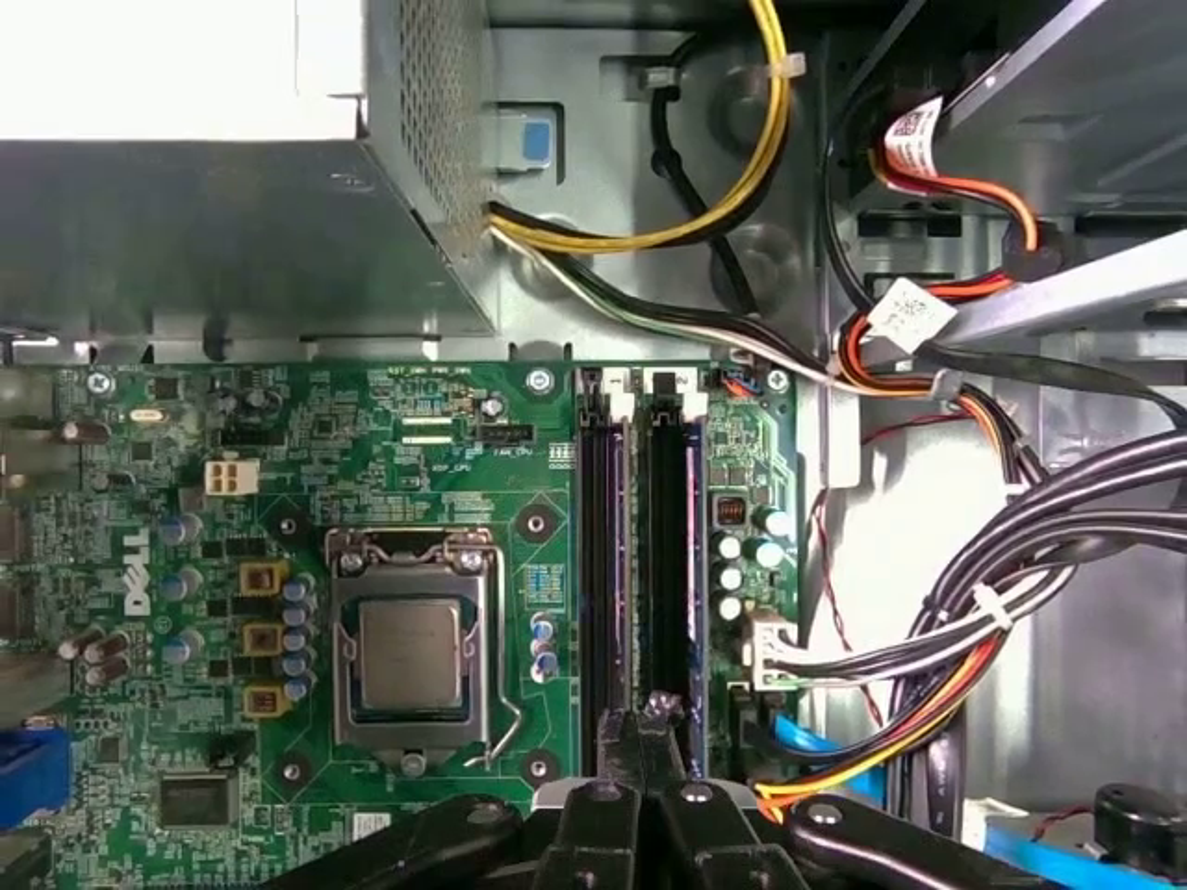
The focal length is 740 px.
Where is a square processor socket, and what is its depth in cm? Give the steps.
Location: (410, 638)
Edge pixels: (410, 599), (410, 711)
Size in pixels = 711 − 599 = 112 px
Physical size ≈ 3.3 cm
Distance = focal length × physical size ÷ size in pixels = 740 × 3.3 ÷ 112 = 21.8 cm
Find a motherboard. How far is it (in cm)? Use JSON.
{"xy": [347, 594], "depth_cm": 21.8}
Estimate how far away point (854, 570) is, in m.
0.243
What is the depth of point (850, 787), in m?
0.192
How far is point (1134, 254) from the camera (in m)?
0.107
